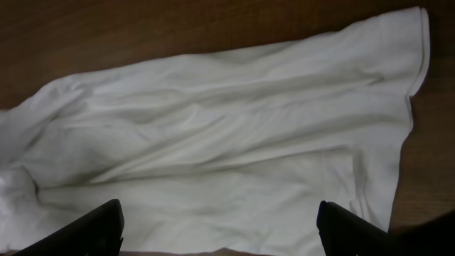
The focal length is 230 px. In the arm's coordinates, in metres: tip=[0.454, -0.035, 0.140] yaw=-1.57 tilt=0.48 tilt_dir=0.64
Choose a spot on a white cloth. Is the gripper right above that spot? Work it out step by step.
White cloth: pixel (226, 137)
Going straight down, the gripper lands at: (269, 154)
Error right in the picture ≈ -0.047 m
Error up in the picture ≈ 0.016 m
Picture right, in the arm's axes = (cos(yaw), sin(yaw)) = (cos(-1.57), sin(-1.57)) = (0.001, -1.000)
Picture up, in the arm's axes = (-sin(yaw), cos(yaw)) = (1.000, 0.001)
Move = error right × picture right + error up × picture up = -0.047 × (0.001, -1.000) + 0.016 × (1.000, 0.001) = (0.016, 0.047) m
Goal = tip + move = (0.454, -0.035) + (0.016, 0.047) = (0.470, 0.012) m
Distance to move = √(0.016² + 0.047²) = 0.050 m
Lined up (within 0.02 m)? 0.050 ≥ 0.02, so no
